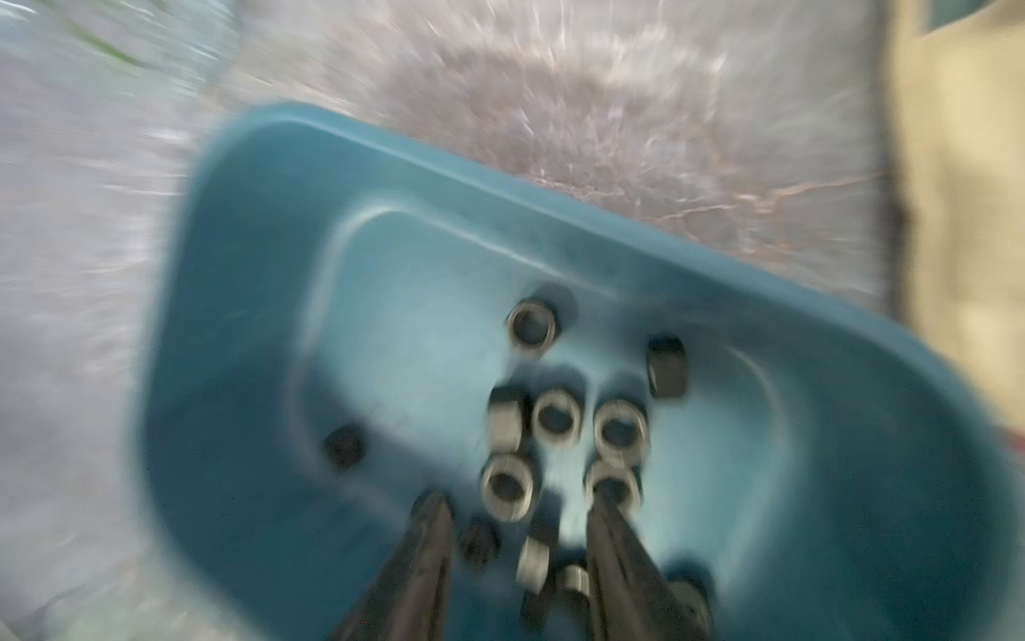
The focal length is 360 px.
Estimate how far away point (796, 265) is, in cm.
13.2
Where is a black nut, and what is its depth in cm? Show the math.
Position in the image: (667, 354)
Opposite edges: (647, 368), (688, 366)
Apparent span = sqrt((688 - 647)^2 + (368 - 366)^2) = 41 px
Physical span ≈ 1.4 cm
Distance = focal length * physical span / apparent span = 360 * 1.4 / 41 = 12.3 cm
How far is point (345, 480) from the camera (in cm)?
18.0
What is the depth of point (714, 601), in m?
0.14
